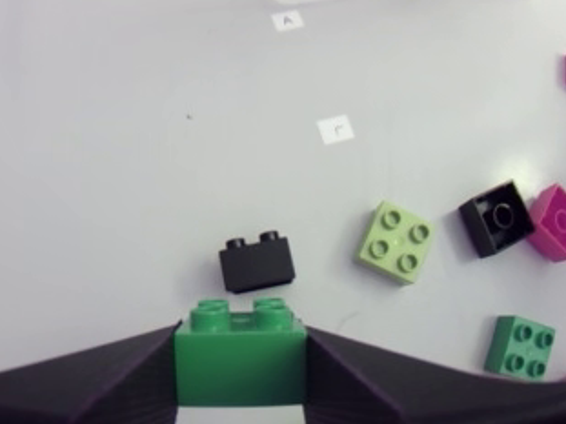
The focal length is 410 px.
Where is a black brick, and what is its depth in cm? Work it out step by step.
Position in the image: (257, 261)
Opposite edges: (223, 269), (290, 255)
Span in the image = √((290 − 223)² + (269 − 255)²) = 68 px
True span ≈ 3.1 cm
Depth = focal length × true span ÷ span in the image = 410 × 3.1 ÷ 68 = 18.7 cm
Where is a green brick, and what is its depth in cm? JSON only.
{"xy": [241, 361], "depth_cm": 9.6}
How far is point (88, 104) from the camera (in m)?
0.245
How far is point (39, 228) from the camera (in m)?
0.230
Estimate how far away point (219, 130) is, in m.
0.231
